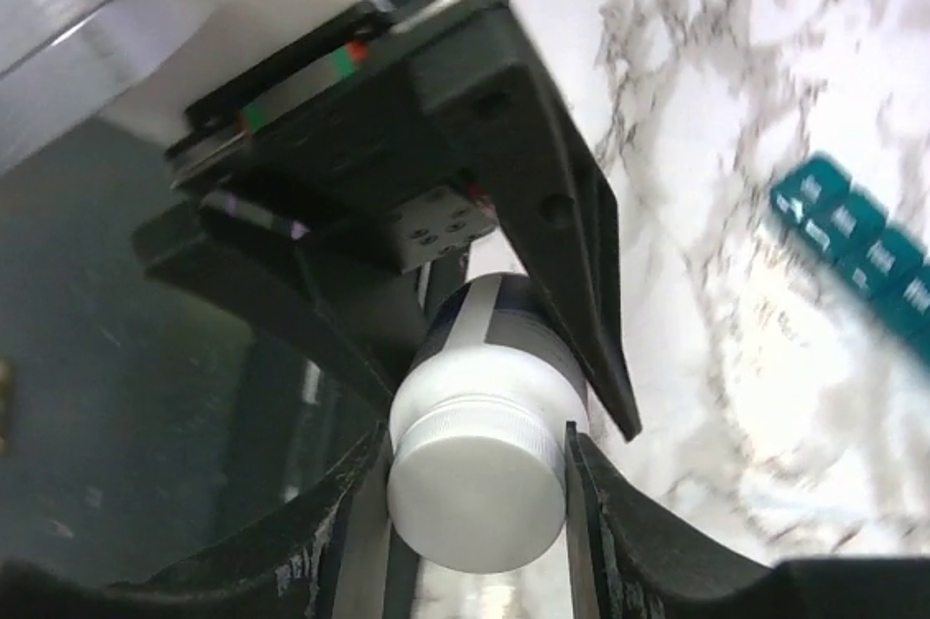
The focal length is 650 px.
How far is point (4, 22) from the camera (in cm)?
7.9
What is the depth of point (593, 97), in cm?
44.6
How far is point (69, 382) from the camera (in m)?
0.503
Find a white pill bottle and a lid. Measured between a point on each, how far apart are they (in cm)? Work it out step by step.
White pill bottle: pixel (489, 395), depth ≈ 14.0 cm
Lid: pixel (478, 468), depth ≈ 13.3 cm
Difference in the image plane ≈ 1.5 cm
Depth difference = 14.0 - 13.3 = 0.7 cm
Distance = √(difference in the image plane² + depth difference²) = √(1.5² + 0.7²) = 1.7 cm
